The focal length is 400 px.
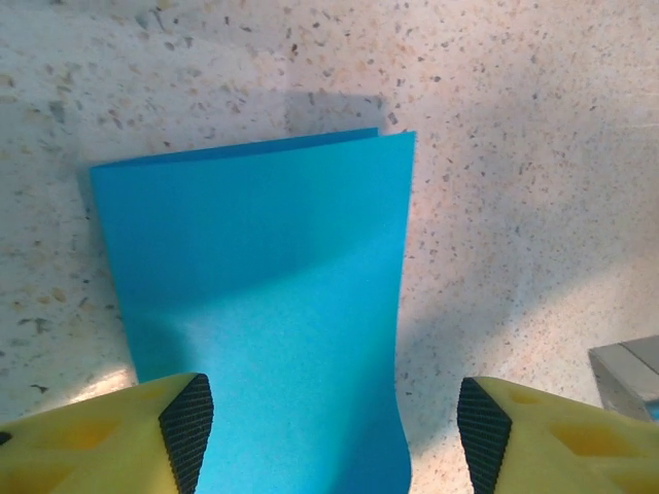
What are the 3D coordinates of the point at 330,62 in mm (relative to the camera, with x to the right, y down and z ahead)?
(0, -56, 122)

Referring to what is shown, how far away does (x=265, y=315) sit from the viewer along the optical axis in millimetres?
124

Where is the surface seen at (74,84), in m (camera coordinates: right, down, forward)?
(-0.054, -0.034, 0.084)

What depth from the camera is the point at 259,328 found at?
124 mm

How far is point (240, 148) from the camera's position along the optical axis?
110mm

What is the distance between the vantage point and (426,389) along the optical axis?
190 mm

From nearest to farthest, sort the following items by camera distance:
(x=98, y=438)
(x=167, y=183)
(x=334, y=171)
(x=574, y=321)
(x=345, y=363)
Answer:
(x=98, y=438)
(x=167, y=183)
(x=334, y=171)
(x=345, y=363)
(x=574, y=321)

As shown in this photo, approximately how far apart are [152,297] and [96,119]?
44 millimetres

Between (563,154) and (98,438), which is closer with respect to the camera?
(98,438)

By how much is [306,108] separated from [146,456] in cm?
9.7

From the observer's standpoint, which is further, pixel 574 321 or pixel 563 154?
pixel 574 321

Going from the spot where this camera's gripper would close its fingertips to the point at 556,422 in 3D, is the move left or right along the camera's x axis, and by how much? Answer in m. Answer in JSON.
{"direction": "right", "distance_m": 0.038}

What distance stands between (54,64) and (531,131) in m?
0.203

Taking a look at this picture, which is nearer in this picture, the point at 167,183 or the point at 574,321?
the point at 167,183

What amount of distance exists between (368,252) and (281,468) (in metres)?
0.082

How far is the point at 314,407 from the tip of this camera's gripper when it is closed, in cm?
5.7

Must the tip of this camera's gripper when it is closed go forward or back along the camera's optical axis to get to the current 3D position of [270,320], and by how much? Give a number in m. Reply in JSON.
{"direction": "forward", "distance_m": 0.032}

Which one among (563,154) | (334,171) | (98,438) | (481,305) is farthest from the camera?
(563,154)

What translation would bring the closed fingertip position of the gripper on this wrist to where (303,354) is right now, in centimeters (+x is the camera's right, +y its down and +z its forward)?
(-1.0, 0.2, 4.3)

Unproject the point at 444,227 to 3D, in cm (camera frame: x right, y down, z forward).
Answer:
(5.0, -0.8, 17.4)

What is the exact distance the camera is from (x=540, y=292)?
248mm

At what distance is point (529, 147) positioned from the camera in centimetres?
20.6

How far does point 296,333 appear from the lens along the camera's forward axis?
133 millimetres

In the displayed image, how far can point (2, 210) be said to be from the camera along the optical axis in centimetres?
8.1

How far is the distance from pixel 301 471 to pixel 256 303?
0.235 ft

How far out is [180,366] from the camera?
0.110m

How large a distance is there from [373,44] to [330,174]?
4.6 cm
